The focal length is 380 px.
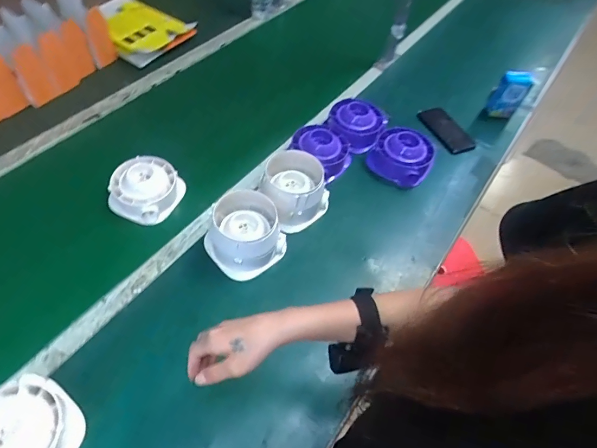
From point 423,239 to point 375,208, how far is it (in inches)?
4.69

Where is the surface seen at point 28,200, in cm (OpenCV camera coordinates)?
(-50.6, -4.3, 67.7)

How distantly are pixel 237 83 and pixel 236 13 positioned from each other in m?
0.261

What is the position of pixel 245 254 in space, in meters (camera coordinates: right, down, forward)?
(-0.094, 0.053, 0.660)

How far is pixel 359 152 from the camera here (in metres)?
0.935

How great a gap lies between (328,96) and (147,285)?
114.7cm

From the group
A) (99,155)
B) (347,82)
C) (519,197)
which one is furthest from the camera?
(519,197)

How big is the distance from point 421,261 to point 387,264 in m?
0.068

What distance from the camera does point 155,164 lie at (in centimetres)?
79.8

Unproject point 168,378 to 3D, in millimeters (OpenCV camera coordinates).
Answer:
(-256, 304, 732)

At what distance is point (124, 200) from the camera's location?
0.735 metres

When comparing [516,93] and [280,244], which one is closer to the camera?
[280,244]

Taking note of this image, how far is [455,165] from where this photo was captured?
3.127ft

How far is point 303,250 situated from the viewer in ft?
2.421

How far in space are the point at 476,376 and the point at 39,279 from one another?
774 millimetres

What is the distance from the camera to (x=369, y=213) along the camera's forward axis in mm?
836

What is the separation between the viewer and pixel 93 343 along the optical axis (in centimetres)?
69.4

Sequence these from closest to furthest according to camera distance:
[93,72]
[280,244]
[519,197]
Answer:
[280,244]
[93,72]
[519,197]

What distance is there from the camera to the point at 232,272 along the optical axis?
0.708m

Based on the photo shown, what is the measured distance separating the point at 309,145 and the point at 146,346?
547 millimetres

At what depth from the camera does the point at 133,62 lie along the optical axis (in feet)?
3.462

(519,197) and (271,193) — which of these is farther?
(519,197)

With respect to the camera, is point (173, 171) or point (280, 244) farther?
point (173, 171)
